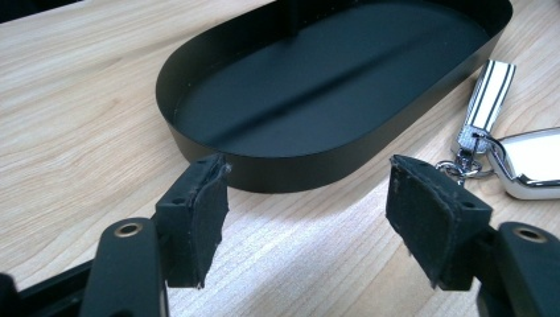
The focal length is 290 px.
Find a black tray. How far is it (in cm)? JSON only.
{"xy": [278, 169], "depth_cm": 14.0}
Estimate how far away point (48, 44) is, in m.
0.28
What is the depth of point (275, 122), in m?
0.19
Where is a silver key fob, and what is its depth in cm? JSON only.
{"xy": [535, 164], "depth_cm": 14.6}
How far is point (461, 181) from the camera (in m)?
0.15
